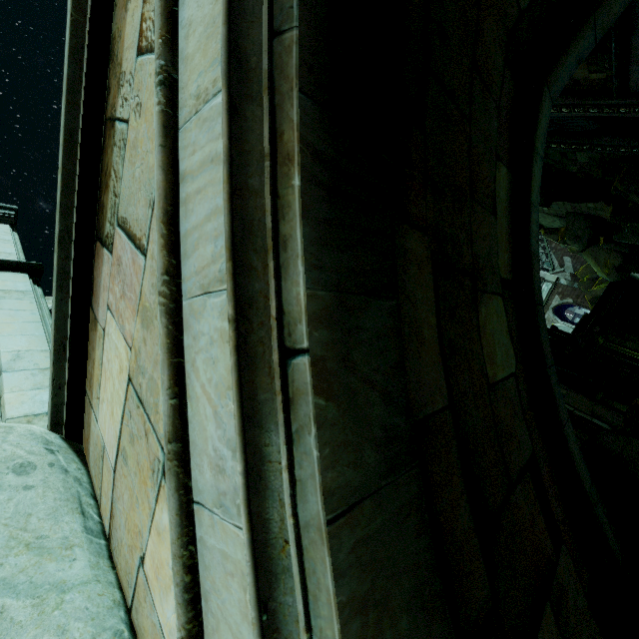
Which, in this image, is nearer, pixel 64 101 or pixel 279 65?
pixel 279 65

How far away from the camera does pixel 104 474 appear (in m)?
2.19

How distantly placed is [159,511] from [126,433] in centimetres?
56

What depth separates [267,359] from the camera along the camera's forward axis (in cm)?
89

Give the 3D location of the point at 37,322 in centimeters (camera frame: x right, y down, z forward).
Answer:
(-397, 5, 450)

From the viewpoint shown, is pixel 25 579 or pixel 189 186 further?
pixel 25 579

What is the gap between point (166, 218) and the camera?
107cm

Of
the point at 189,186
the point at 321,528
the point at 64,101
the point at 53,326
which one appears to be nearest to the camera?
the point at 321,528

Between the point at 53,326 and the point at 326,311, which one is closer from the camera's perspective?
the point at 326,311

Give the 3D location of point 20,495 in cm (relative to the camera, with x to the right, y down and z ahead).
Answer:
(-185, 109, 198)

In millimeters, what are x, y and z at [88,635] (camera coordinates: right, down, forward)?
(-1150, 1572, 1590)

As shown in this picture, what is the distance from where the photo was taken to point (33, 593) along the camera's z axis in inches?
63.7

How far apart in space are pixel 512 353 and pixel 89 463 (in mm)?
3600

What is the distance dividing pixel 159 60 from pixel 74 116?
1718 millimetres

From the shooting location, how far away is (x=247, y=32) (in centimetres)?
92

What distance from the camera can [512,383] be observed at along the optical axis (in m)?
2.63

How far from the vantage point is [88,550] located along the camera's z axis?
195 cm

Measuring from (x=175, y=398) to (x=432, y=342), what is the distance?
125cm

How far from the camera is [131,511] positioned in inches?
71.0

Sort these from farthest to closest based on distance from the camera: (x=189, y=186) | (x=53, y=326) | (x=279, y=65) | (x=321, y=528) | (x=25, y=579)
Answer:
(x=53, y=326) → (x=25, y=579) → (x=189, y=186) → (x=279, y=65) → (x=321, y=528)

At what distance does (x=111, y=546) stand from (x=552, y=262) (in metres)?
52.5

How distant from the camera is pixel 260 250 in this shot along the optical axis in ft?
2.97

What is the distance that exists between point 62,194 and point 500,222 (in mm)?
3570
